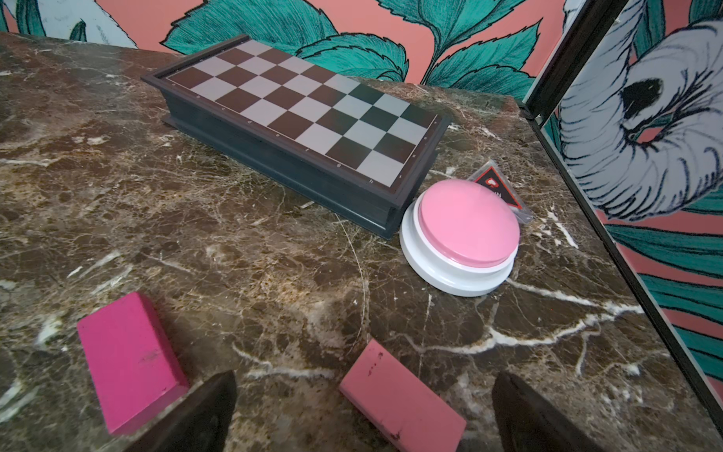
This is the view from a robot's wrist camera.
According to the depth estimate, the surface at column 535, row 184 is 27.0 centimetres from the camera.
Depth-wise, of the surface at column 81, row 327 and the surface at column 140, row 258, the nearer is the surface at column 81, row 327.
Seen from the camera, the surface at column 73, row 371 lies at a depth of 13.6 centimetres.
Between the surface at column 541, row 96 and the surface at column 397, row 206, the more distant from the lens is the surface at column 541, row 96.
